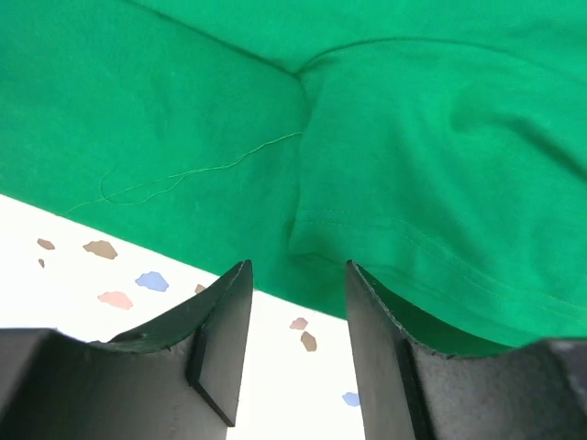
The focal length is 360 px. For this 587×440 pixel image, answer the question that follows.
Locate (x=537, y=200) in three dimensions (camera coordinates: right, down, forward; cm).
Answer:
(10.5, -1.1, 15.8)

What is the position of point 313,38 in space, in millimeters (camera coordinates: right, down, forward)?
(5, -76, 145)

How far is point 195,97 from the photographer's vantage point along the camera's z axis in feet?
0.525

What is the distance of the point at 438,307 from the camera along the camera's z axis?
0.585 feet

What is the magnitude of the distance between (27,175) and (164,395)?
0.573 ft

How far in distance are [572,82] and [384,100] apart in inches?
2.89

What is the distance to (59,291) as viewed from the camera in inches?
8.04

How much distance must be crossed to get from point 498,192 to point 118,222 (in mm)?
183

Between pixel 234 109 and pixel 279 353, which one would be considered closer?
pixel 234 109

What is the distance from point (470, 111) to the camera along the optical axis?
0.489ft

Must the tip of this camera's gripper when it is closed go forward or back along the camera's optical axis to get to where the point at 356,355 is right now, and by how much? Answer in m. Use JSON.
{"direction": "back", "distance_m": 0.030}

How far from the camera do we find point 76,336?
21.4 centimetres

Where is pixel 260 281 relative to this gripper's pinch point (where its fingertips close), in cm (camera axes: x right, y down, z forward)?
(-1.9, 1.1, 3.7)

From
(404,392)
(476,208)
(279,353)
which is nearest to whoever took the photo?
(404,392)

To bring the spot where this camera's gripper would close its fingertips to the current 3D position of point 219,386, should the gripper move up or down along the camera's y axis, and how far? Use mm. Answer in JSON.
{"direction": "down", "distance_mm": 23}

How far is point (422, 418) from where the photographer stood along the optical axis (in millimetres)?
63

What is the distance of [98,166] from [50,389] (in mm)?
163

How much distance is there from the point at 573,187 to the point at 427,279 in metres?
0.074

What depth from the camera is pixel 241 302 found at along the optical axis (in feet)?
0.399

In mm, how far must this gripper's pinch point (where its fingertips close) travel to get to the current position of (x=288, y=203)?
37

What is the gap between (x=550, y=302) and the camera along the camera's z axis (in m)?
0.172

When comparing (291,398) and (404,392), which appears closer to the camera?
(404,392)

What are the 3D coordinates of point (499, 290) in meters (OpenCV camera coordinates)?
(0.095, 0.031, 0.172)

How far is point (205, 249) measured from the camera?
0.185 metres

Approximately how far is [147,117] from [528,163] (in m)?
0.171

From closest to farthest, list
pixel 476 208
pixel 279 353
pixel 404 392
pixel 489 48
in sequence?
pixel 404 392, pixel 489 48, pixel 476 208, pixel 279 353
